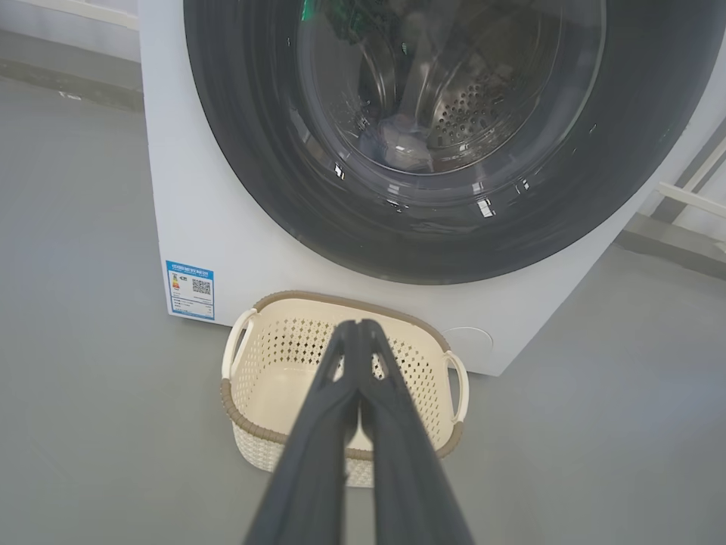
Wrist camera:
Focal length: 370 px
(1) Where along the depth axis is the clothes at (404,147), counting from the camera in m? Just the number.
Solution: 0.414
(2) I'd like the distance from the camera to the spot at pixel (151,347). Measure in m. Just the number.
Solution: 0.537
(3) the depth at the spot at pixel (476,464) in m? Just the number.
Solution: 0.516
(4) Quick one: depth of the spot at pixel (105,389) in m? Just the number.
Solution: 0.474
(5) Find the depth of the spot at pixel (32,362). Measure in m. Just the number.
Solution: 0.473
(6) Which is at a greater distance from the camera, the spot at pixel (630,478) or the spot at pixel (458,121)?
Solution: spot at pixel (630,478)
